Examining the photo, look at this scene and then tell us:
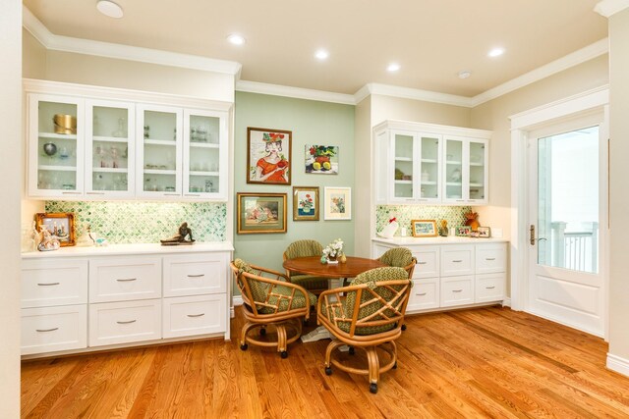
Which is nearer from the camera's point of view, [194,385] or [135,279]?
[194,385]

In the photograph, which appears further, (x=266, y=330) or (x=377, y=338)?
(x=266, y=330)

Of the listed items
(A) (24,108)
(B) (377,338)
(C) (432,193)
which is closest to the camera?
(B) (377,338)

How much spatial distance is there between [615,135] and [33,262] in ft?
16.0

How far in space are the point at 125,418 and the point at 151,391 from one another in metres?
0.30

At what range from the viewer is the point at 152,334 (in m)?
2.91

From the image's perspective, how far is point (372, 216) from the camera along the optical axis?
4273 millimetres

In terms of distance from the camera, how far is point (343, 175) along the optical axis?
4637 mm

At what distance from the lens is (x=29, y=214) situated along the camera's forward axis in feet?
9.43

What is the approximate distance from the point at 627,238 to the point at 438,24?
239 centimetres

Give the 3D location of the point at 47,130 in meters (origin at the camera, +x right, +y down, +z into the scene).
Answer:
(-2.45, -0.73, 2.87)

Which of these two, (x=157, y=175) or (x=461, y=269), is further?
(x=461, y=269)

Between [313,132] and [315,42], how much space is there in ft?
4.59

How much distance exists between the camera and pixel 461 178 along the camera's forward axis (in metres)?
4.43

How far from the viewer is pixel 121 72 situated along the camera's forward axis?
3.30 m

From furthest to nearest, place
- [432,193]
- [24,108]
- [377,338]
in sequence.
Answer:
[432,193]
[24,108]
[377,338]

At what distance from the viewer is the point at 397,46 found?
3277 mm

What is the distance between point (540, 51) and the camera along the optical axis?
3355 mm

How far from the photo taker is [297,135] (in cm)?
438

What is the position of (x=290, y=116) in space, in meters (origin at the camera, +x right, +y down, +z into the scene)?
(-0.34, -1.30, 4.35)

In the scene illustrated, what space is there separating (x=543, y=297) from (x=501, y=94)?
8.96 ft

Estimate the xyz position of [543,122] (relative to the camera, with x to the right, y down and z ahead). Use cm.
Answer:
(273, -105, 374)

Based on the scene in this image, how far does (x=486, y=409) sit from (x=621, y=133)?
7.75ft
